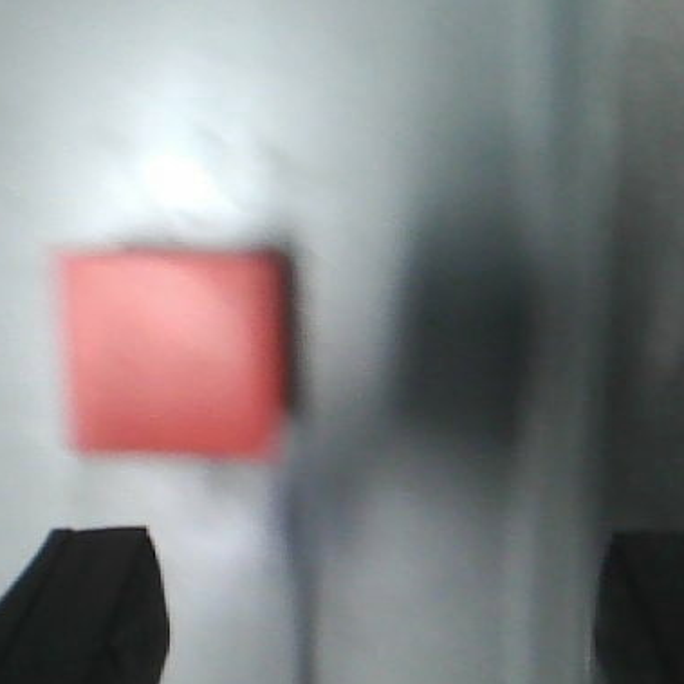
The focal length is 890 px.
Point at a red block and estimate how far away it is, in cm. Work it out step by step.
Location: (175, 332)
Opposite edges: (65, 354), (286, 354)
Apparent size = 286 - 65 = 221 px
Physical size ≈ 3.8 cm
Depth = focal length × physical size / apparent size = 890 × 3.8 / 221 = 15.3 cm
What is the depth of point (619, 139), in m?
0.188
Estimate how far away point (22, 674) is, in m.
0.089
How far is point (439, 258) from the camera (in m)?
0.188
